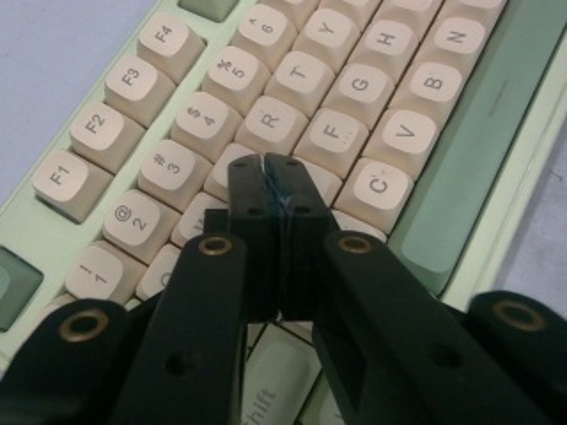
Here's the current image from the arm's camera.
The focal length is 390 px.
Given the location of the green space bar at column 431, row 232, the move that brings the keyboard at column 408, row 92 there in camera terms is 0.1 cm to the right, 4.2 cm down and 1.3 cm back.
Horizontally in the image, the key at column 69, row 181 is, relative to the green space bar at column 431, row 232, to the left.
The way the keyboard at column 408, row 92 must go, vertically in the frame, to land at the key at column 69, row 181 is down.
